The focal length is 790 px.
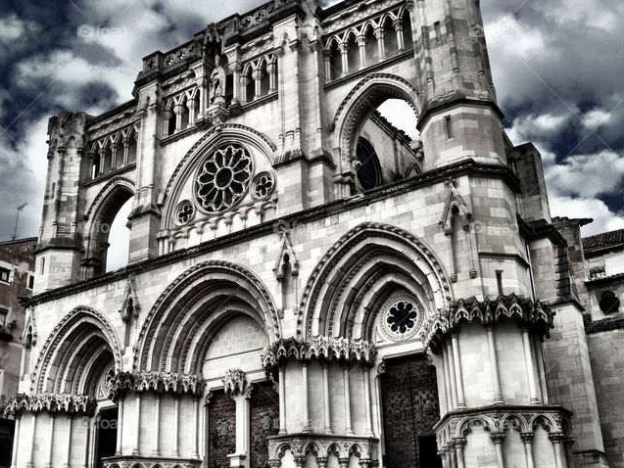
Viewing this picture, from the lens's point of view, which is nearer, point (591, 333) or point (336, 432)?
point (336, 432)

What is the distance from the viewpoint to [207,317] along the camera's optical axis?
2510cm

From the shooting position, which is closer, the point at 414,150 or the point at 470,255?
the point at 470,255

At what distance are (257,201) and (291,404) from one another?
24.7 ft

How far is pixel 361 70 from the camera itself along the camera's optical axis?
81.9ft

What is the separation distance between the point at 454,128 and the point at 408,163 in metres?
10.8

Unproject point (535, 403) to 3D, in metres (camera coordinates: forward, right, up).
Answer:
(17.88, 5.01, -3.81)

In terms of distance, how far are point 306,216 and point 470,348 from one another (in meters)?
6.36

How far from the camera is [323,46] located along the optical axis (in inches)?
1031

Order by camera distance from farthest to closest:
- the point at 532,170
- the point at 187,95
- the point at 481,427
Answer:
the point at 187,95 > the point at 532,170 > the point at 481,427

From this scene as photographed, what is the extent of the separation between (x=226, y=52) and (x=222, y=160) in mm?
4075

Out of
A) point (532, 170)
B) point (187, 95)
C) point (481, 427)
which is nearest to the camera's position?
point (481, 427)

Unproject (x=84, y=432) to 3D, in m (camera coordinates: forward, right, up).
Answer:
(26.99, -7.88, -6.88)

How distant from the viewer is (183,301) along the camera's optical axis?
24.9 m

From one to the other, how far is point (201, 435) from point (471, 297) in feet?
33.4

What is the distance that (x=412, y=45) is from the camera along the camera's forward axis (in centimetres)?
2422

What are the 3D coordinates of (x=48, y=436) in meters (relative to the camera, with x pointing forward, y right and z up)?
(26.42, -8.97, -6.88)

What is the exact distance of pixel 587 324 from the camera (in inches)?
980

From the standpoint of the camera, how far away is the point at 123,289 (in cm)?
2611

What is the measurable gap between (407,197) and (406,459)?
6.83 meters

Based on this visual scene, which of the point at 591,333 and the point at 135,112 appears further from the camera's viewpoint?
the point at 135,112

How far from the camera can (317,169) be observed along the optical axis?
24269 mm

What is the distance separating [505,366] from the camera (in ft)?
60.0
